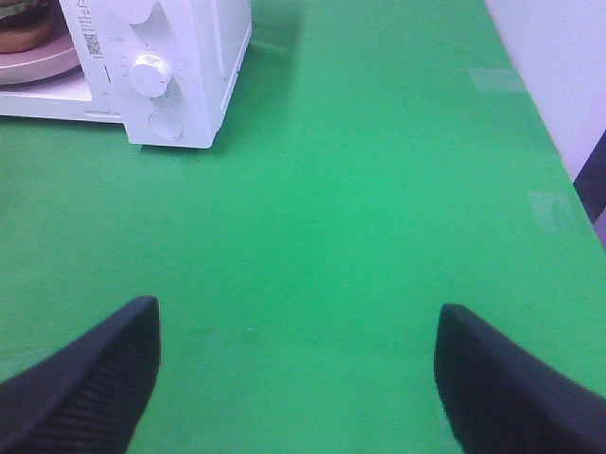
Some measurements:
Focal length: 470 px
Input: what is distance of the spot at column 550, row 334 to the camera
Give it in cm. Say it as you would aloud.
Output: thirty-nine centimetres
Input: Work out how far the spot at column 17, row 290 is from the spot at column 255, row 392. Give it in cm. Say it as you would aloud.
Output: twenty-three centimetres
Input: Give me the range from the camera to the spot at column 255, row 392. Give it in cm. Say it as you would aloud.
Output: thirty-five centimetres
